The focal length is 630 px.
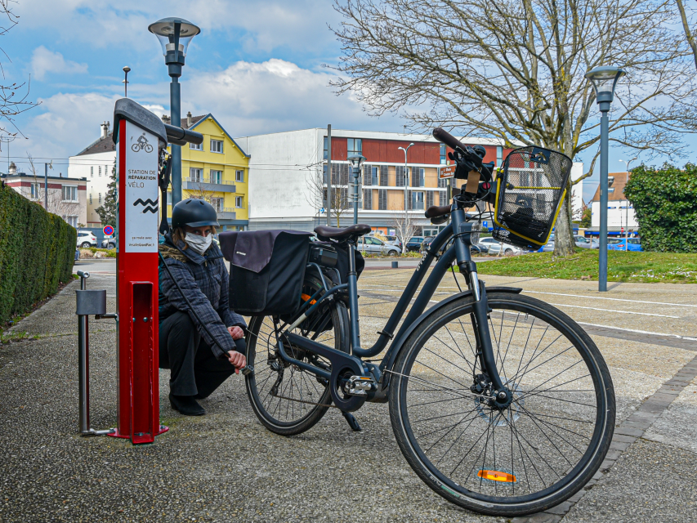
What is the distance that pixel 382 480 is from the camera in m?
2.82

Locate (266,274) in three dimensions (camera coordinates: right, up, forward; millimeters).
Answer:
(-443, -73, 3398)

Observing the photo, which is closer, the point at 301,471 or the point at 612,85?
the point at 301,471

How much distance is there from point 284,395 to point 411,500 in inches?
47.2

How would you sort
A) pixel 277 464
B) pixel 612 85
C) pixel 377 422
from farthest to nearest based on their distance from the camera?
1. pixel 612 85
2. pixel 377 422
3. pixel 277 464

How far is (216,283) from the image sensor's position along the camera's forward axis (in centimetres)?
399

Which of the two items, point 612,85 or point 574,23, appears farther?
point 574,23

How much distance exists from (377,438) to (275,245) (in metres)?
1.20

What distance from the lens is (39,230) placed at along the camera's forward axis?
9972 millimetres

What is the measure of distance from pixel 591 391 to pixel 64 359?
186 inches

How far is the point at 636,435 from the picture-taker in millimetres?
3471

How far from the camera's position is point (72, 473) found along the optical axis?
2.86 m

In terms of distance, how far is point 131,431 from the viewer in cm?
325

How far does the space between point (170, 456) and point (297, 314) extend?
3.19ft

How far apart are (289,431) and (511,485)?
128cm

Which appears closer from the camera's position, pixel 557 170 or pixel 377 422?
pixel 557 170

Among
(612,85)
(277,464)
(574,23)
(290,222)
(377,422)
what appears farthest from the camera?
(290,222)

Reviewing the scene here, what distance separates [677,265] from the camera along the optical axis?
1542 centimetres

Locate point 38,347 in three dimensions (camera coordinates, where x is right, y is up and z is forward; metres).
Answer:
(-3.06, -0.85, 6.22)

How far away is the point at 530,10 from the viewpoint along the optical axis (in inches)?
716

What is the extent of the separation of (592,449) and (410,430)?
698 mm

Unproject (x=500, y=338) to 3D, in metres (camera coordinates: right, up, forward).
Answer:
(0.66, -0.34, 2.72)

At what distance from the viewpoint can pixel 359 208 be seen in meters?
72.4
